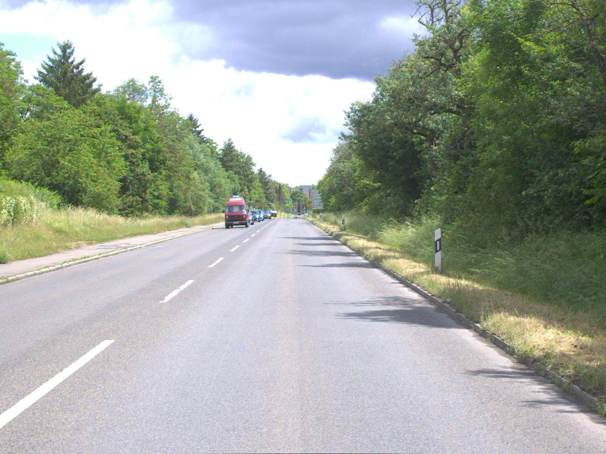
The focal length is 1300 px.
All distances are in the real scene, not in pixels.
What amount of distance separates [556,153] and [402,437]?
23933 millimetres

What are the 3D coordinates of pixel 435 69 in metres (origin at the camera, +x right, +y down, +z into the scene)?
(4.65, -5.49, 45.37)

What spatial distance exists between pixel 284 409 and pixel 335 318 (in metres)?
8.43

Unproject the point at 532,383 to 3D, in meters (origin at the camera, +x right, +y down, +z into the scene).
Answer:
(2.03, 1.38, 11.50)

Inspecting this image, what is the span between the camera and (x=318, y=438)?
8566mm

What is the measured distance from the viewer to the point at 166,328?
16.2 m

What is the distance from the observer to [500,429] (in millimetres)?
9010

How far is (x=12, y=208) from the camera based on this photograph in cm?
5339

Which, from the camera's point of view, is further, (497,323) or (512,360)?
(497,323)

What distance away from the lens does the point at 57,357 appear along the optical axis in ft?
43.1

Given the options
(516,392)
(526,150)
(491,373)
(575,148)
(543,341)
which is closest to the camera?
(516,392)

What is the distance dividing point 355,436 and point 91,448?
5.87ft

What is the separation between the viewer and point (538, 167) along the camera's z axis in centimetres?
3359

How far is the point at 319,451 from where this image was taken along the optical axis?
813cm

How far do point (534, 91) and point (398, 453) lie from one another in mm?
28208

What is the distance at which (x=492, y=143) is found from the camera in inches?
1618

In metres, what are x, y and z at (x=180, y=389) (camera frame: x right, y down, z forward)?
(-1.05, 1.38, 11.08)

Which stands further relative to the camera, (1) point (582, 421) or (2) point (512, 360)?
(2) point (512, 360)

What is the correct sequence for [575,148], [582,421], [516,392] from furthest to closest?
[575,148] > [516,392] > [582,421]

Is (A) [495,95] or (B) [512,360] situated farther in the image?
(A) [495,95]

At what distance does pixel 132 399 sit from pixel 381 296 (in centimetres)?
1285

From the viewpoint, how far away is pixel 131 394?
35.4ft

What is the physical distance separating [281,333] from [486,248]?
1944 cm
